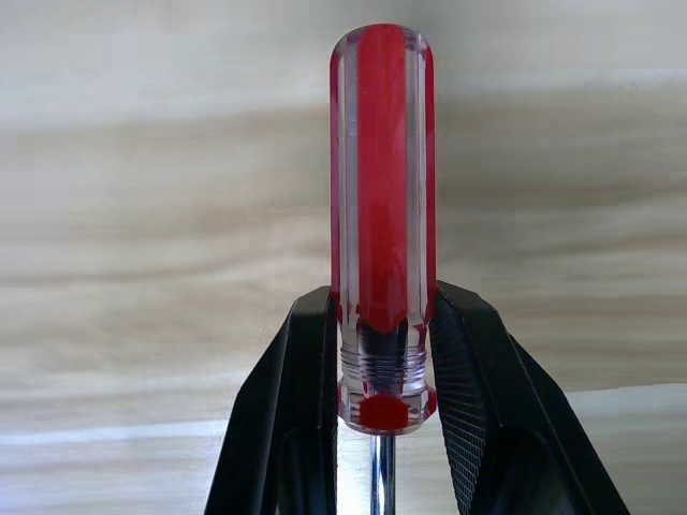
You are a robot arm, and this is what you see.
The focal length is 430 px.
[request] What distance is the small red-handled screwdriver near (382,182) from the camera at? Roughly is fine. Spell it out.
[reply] eight centimetres
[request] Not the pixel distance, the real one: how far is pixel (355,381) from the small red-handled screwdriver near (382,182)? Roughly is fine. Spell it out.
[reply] four centimetres
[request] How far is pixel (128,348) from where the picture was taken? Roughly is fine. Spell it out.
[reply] seventeen centimetres
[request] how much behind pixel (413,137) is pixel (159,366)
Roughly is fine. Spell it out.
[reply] eight centimetres
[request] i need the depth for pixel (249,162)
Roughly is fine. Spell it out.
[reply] seventeen centimetres
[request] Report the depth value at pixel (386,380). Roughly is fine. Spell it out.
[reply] nine centimetres
